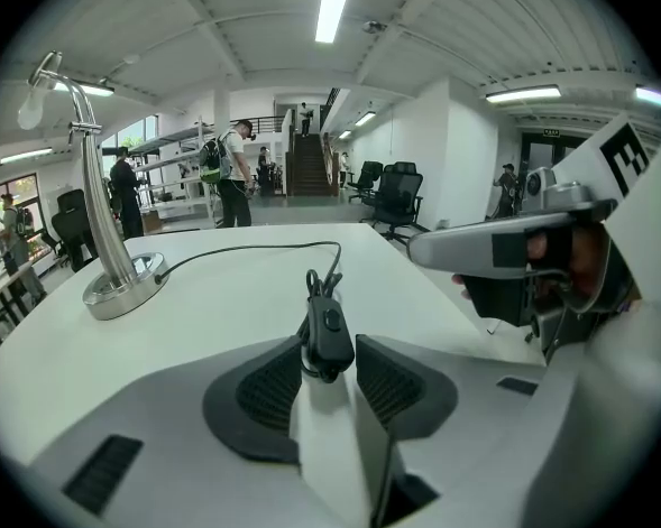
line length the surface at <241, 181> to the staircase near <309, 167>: 14.4 feet
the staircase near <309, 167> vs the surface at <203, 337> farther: The staircase near <309, 167>
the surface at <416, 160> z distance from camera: 9.0 feet
